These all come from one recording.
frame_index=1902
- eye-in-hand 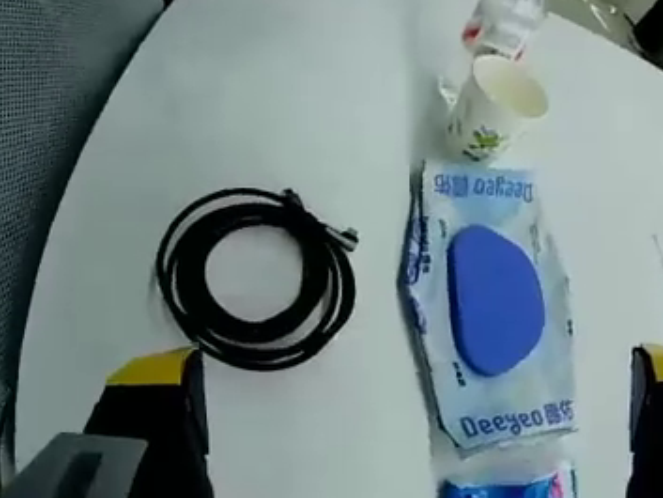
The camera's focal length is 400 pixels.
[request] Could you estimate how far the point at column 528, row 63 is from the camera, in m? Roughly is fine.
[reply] around 0.43 m
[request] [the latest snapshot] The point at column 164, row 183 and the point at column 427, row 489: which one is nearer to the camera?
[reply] the point at column 427, row 489
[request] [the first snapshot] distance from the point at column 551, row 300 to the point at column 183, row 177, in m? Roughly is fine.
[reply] around 0.29 m
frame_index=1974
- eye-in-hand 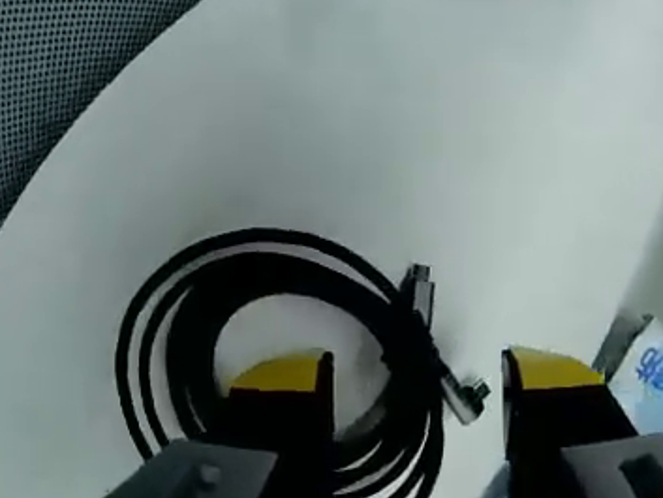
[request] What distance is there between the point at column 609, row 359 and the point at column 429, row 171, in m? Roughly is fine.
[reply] around 0.12 m
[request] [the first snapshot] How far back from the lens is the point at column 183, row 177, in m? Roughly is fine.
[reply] around 0.27 m
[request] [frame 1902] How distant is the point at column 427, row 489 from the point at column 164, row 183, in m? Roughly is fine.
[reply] around 0.26 m
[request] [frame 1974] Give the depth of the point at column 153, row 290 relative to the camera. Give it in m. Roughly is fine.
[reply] around 0.15 m
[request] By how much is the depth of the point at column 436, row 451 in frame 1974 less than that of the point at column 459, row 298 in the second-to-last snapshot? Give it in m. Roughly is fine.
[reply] 0.13 m
